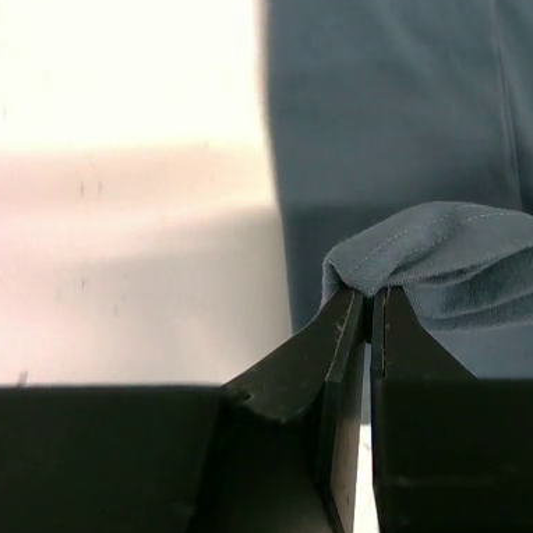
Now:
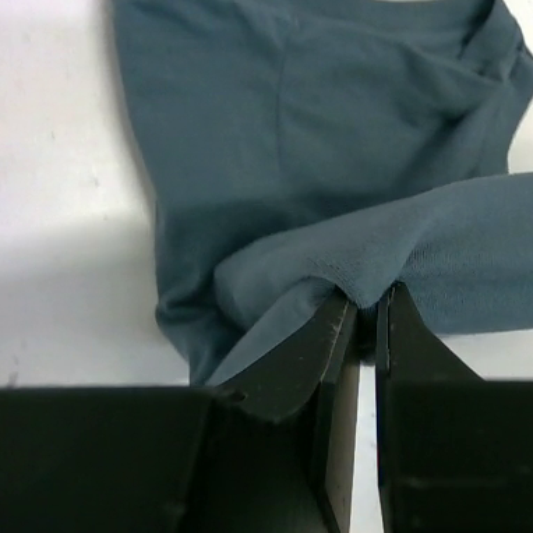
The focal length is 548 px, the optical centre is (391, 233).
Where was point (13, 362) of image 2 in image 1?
[107, 314]
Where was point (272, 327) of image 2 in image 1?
moved
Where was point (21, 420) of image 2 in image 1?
on the gripper
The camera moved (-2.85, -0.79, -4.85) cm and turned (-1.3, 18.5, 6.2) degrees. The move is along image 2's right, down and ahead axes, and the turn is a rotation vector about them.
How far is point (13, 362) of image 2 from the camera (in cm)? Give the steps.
Same point in image 1: (107, 314)
Lens distortion: too large to triangulate
Depth by eye ~ 25.0 cm
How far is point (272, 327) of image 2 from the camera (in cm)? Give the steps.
Same point in image 1: it moved, so can't triangulate
Depth by eye ~ 14.3 cm
